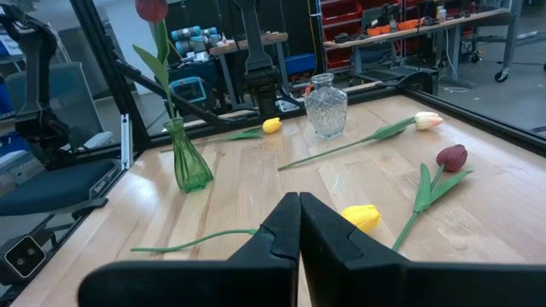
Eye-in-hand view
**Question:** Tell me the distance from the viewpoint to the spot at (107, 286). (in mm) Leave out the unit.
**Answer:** 35

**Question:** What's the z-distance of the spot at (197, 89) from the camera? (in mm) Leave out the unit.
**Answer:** 2674

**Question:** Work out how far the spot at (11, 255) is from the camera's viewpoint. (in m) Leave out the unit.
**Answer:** 0.353

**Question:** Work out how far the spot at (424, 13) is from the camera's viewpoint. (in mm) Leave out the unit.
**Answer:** 3644

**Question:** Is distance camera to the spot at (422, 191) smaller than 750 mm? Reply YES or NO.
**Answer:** YES

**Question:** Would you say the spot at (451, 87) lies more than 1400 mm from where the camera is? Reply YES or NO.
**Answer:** YES

